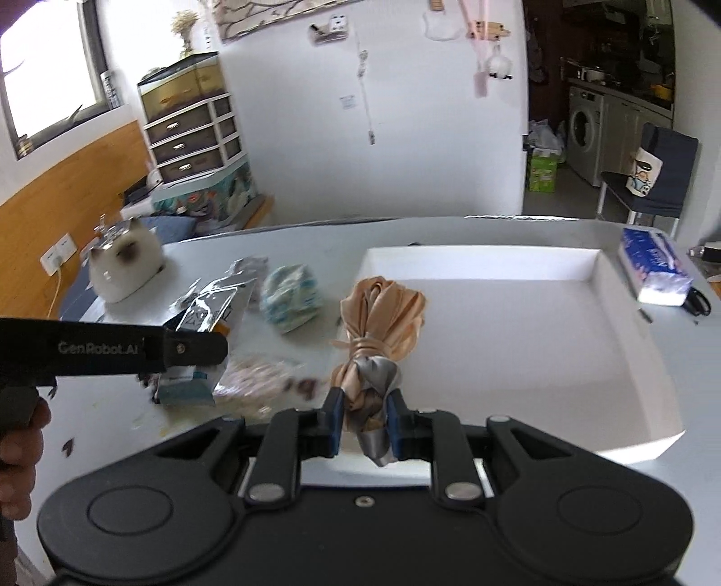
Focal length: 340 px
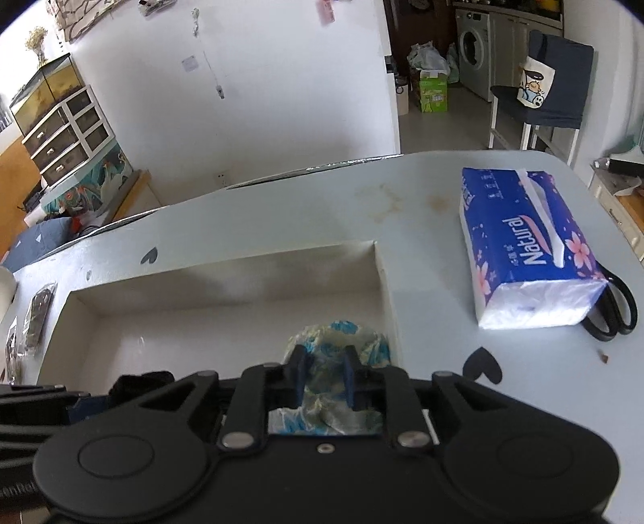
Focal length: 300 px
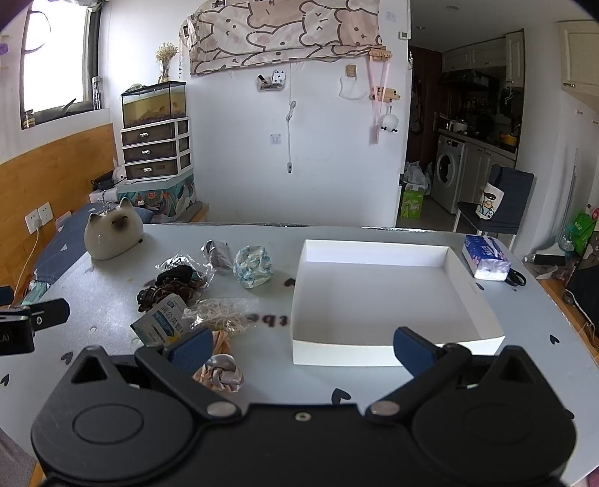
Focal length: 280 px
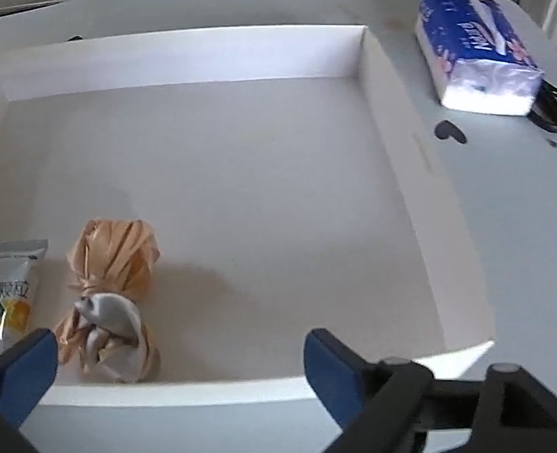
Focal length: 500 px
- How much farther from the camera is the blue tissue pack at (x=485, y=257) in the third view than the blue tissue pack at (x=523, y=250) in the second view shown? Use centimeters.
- 36.7 cm.
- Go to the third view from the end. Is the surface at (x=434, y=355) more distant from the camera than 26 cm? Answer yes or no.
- No.
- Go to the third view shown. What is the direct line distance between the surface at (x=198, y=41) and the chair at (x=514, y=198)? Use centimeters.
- Roughly 211.4 cm.
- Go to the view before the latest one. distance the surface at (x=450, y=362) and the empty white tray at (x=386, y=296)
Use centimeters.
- Roughly 43.6 cm.
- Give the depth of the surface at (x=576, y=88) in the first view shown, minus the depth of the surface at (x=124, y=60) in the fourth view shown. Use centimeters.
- 167.3 cm.
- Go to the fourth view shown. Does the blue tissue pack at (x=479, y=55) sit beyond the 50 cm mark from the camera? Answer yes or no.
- No.
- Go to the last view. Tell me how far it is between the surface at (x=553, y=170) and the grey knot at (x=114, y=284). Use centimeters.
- Roughly 35.0 cm.
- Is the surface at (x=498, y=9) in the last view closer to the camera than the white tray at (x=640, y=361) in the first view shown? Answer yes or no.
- No.
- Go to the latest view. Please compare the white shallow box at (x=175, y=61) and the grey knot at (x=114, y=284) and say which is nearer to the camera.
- The grey knot.
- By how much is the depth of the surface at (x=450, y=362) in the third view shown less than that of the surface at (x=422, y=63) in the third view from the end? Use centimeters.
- 159.2 cm.
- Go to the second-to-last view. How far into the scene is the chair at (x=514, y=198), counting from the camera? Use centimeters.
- Roughly 145.0 cm.
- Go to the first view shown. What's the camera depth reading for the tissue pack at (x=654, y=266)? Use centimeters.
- Roughly 32.1 cm.
